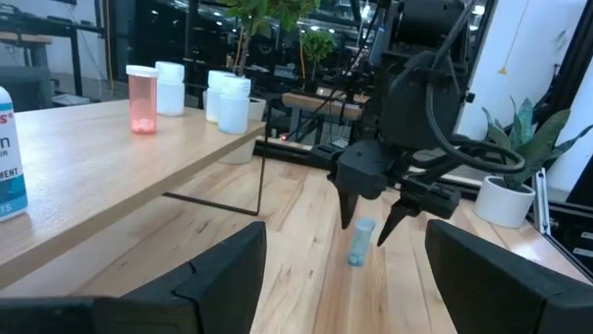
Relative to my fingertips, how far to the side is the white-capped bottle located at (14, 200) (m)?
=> 0.153 m left
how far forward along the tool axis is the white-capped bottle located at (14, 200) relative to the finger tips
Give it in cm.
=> Approximately 3.9 cm
